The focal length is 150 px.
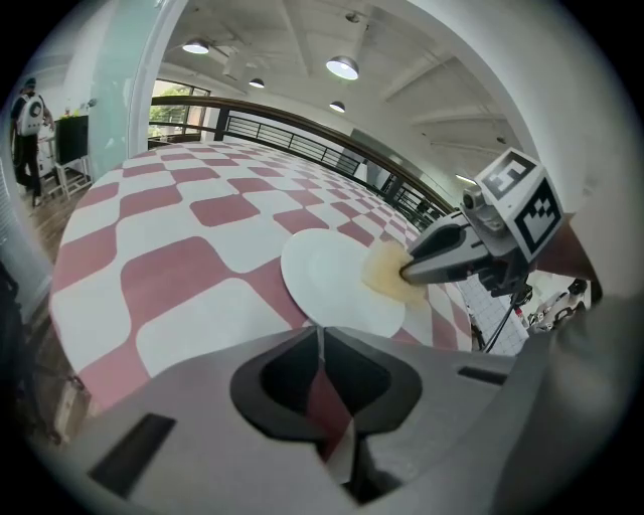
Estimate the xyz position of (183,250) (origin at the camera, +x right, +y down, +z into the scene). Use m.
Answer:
(-0.125, -0.003, 0.110)

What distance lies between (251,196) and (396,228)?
41.7 centimetres

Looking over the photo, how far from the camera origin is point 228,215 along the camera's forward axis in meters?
0.17

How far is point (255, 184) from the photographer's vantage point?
10.51 inches

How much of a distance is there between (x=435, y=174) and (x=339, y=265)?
7.56m

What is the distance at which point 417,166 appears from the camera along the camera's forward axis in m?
5.01

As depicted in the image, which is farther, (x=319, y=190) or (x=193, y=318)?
(x=319, y=190)

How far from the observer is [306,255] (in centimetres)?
16.7

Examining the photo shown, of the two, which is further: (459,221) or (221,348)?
(459,221)

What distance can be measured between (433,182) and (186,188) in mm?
7814

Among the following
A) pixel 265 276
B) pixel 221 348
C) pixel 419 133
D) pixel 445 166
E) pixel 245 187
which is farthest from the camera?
pixel 445 166

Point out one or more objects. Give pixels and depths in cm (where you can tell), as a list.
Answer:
- sponge [382, 275]: 17.4 cm
- dark railing [293, 142]
- plate [322, 273]: 16.0 cm

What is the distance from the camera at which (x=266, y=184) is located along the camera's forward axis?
28.6 centimetres

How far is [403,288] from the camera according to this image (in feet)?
0.58

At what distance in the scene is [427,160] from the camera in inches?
184.93

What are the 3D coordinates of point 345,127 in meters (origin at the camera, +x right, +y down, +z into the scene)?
(0.900, -4.599, 4.515)

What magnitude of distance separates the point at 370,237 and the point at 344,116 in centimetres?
627.1

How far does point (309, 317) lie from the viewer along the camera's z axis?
0.396ft
